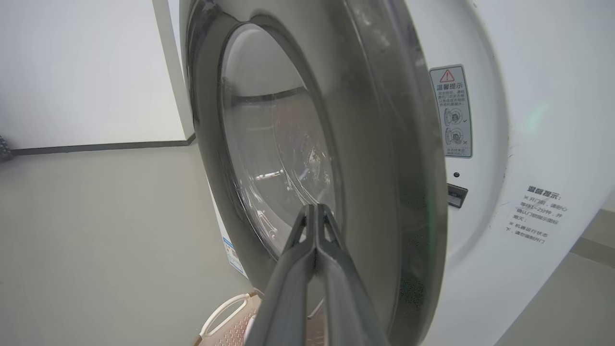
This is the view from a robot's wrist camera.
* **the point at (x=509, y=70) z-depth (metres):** 0.174
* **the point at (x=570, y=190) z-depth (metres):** 0.163
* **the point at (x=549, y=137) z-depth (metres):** 0.172
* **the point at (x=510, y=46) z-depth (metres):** 0.168
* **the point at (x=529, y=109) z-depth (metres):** 0.175
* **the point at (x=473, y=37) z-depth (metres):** 0.179
